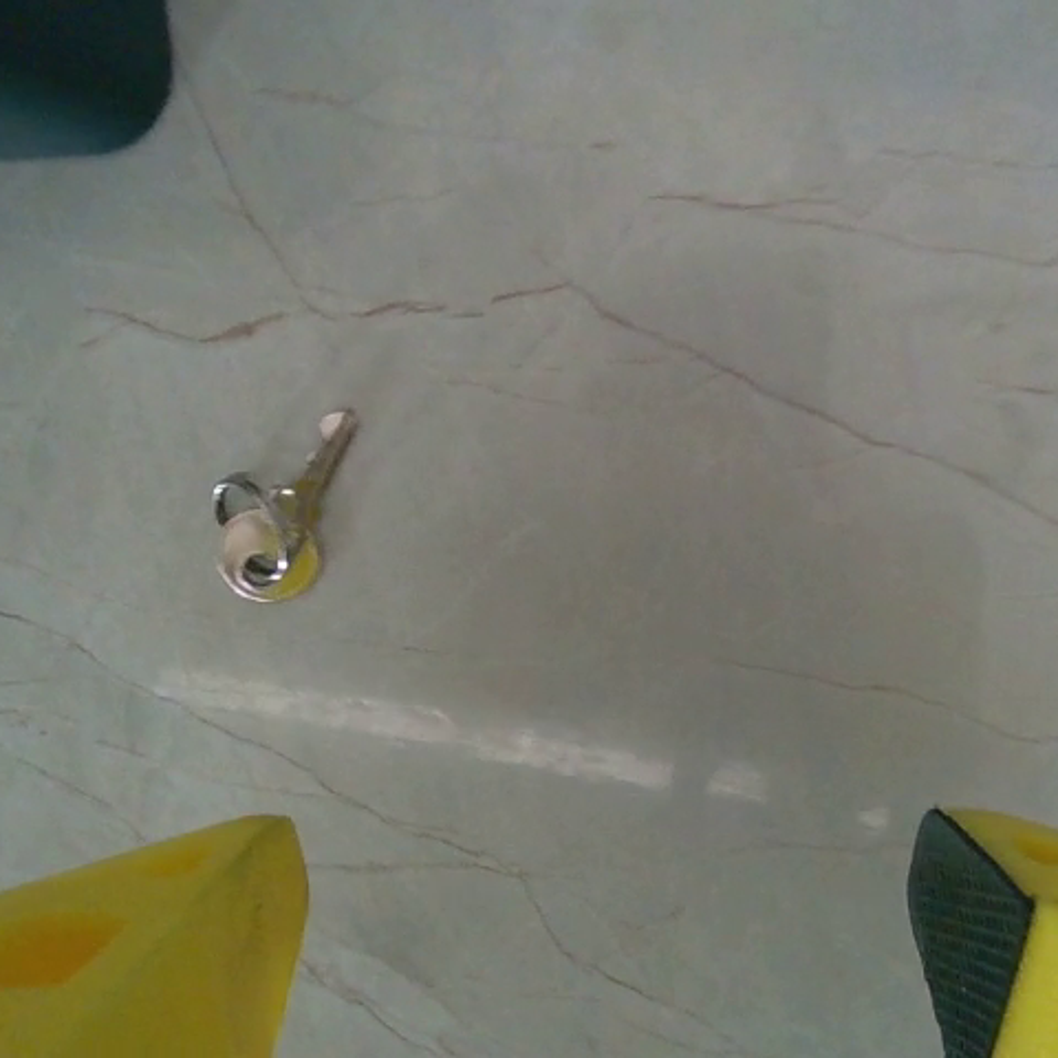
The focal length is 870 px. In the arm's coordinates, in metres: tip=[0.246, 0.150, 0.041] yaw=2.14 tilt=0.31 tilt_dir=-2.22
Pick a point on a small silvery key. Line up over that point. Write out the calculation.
Small silvery key: at (278, 519)
Spot straight below the gripper: (630, 738)
Offset right in the picture ≈ -0.051 m
Offset up in the picture ≈ 0.032 m
Picture right, in the arm's axes = (cos(yaw), sin(yaw)) = (cos(2.14), sin(2.14)) = (-0.539, 0.842)
Picture up, in the arm's axes = (-sin(yaw), cos(yaw)) = (-0.842, -0.539)
Move = offset right × picture right + offset up × picture up = -0.051 × (-0.539, 0.842) + 0.032 × (-0.842, -0.539) = (0.001, -0.060) m
Target = tip + move = (0.246, 0.150) + (0.001, -0.060) = (0.247, 0.090) m
Distance to move = √(0.001² + (-0.060)²) = 0.060 m
Lined up before the move (within 0.02 m)? 0.060 ≥ 0.02, so no
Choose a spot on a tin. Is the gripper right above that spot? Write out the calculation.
Tin: at (7, 80)
Spot straight below the gripper: (630, 738)
Offset right in the picture ≈ -0.065 m
Offset up in the picture ≈ 0.084 m
Picture right, in the arm's axes = (cos(yaw), sin(yaw)) = (cos(2.14), sin(2.14)) = (-0.539, 0.842)
Picture up, in the arm's axes = (-sin(yaw), cos(yaw)) = (-0.842, -0.539)
Move = offset right × picture right + offset up × picture up = -0.065 × (-0.539, 0.842) + 0.084 × (-0.842, -0.539) = (-0.036, -0.100) m
Target = tip + move = (0.246, 0.150) + (-0.036, -0.100) = (0.210, 0.050) m
Distance to move = √((-0.036)² + (-0.100)²) = 0.106 m
Lined up (within 0.02 m)? 0.106 ≥ 0.02, so no
